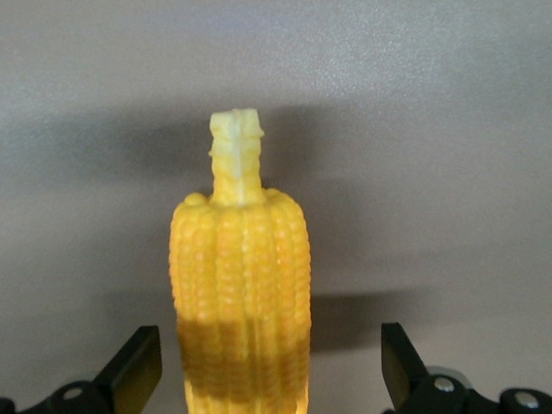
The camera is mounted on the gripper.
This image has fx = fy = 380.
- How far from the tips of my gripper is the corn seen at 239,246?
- 6.1 centimetres
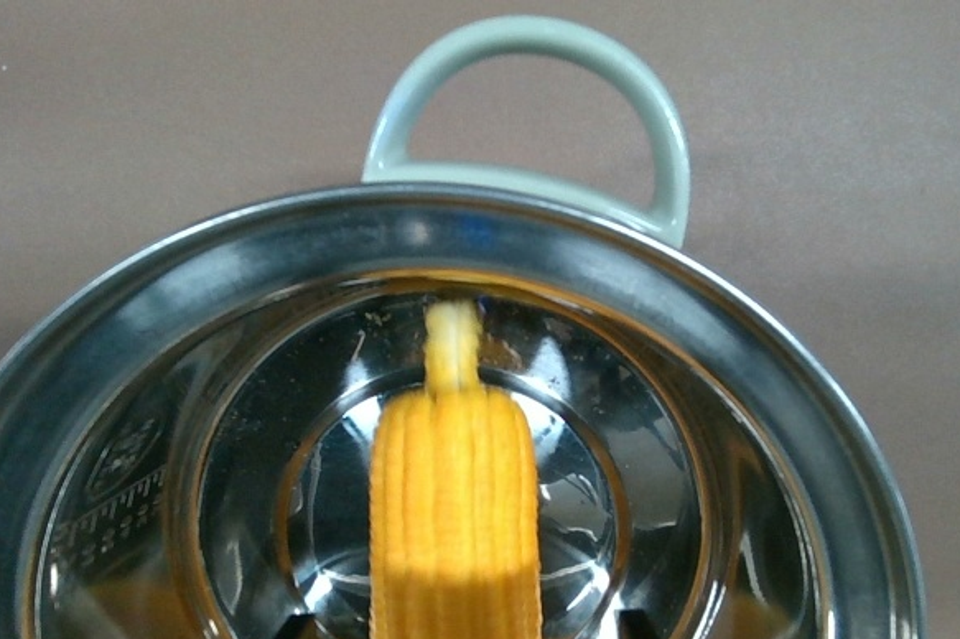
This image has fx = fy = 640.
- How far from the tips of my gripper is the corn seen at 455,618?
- 0.6 centimetres
